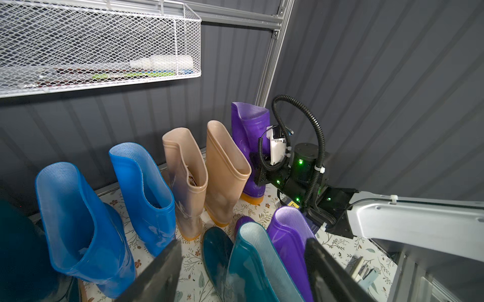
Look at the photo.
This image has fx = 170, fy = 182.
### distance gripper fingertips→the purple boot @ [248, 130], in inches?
12.8

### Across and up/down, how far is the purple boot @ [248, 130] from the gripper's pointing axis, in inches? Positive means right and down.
(0.7, 2.2)

